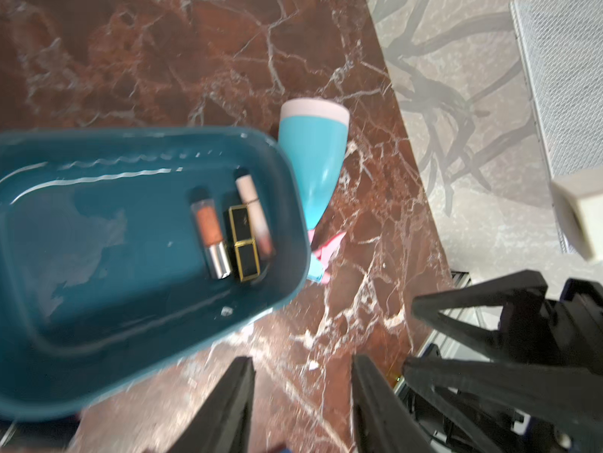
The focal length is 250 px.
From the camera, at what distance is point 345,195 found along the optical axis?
0.405 metres

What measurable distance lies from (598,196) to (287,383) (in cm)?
32.3

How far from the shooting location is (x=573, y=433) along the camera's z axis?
9.9 centimetres

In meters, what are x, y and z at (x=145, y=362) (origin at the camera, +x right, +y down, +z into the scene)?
(-0.116, 0.095, 0.188)

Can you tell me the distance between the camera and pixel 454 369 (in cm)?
12.9

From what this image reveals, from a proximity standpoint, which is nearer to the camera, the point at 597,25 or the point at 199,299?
the point at 199,299

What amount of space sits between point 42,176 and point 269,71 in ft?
0.872

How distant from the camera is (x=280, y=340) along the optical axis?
31.7 centimetres

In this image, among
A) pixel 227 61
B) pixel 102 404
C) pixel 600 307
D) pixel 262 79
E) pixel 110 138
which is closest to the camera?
pixel 600 307

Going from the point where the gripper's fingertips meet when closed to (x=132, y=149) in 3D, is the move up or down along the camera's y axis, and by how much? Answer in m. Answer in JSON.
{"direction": "up", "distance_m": 0.109}

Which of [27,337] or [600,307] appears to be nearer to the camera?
[600,307]

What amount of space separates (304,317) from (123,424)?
0.206 metres

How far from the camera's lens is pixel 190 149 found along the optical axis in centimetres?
24.1

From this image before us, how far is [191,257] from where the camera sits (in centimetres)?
26.2

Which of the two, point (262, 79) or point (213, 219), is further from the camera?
point (262, 79)

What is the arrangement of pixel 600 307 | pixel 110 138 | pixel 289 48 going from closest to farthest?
1. pixel 600 307
2. pixel 110 138
3. pixel 289 48

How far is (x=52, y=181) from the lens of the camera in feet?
0.666

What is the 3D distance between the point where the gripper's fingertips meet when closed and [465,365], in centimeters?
9.1

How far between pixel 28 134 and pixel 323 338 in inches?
13.62

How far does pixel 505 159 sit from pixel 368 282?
1.170 feet

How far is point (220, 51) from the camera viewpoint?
301 mm

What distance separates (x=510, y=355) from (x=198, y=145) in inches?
11.44

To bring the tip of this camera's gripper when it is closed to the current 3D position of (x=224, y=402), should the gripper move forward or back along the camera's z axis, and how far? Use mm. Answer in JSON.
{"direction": "back", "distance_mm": 25}

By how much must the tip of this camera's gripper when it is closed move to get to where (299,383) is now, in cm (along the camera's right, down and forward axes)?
(-0.3, 14.0, 23.3)

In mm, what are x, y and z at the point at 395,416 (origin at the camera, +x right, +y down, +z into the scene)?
(24, 45, 64)

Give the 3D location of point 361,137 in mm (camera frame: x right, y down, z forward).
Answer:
(104, -144, 439)

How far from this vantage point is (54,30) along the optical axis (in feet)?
0.707
